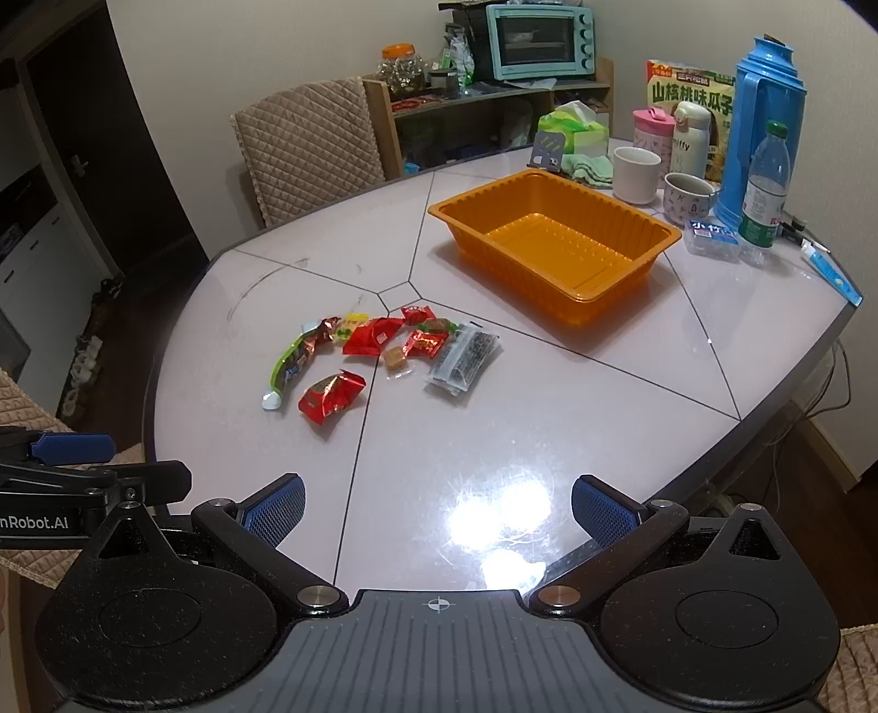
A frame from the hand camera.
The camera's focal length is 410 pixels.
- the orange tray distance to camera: 551 millimeters
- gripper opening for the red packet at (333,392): 36 millimeters
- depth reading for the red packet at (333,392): 394 millimeters
